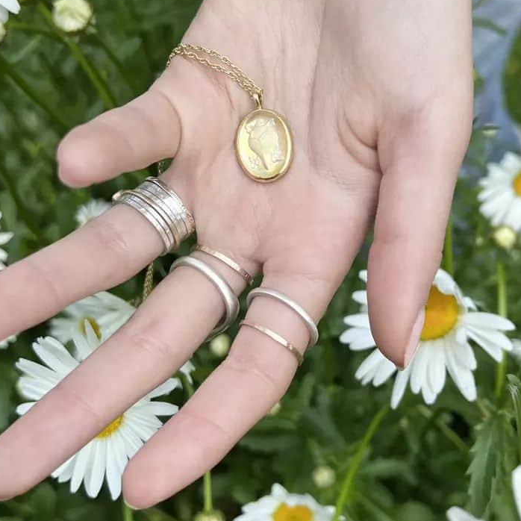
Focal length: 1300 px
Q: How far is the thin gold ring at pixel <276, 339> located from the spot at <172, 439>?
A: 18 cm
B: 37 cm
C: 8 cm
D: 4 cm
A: D: 4 cm
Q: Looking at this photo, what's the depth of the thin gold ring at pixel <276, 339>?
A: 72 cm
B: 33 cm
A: B: 33 cm
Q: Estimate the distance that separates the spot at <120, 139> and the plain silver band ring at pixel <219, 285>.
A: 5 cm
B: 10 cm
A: A: 5 cm
